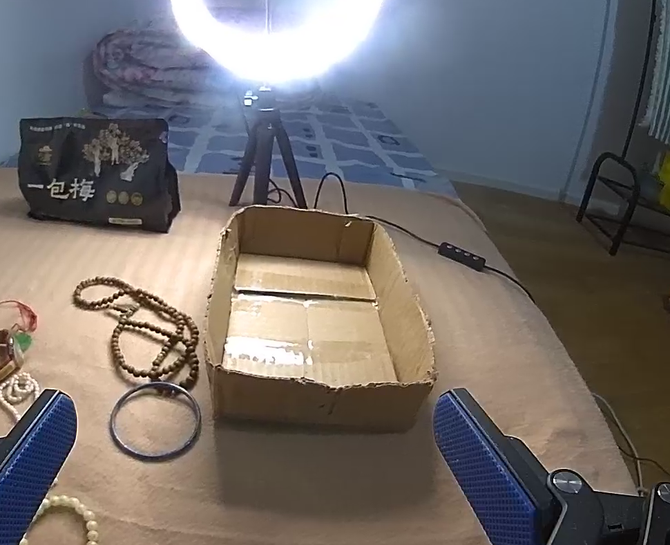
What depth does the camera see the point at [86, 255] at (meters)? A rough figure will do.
That's 0.45 m.
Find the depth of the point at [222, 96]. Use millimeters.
1192 mm or so.
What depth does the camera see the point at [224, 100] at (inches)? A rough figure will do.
About 47 in.
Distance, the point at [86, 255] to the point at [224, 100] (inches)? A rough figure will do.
It's about 36 in.
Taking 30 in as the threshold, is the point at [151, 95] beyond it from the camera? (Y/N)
Y
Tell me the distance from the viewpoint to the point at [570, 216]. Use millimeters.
Maybe 1893 mm.
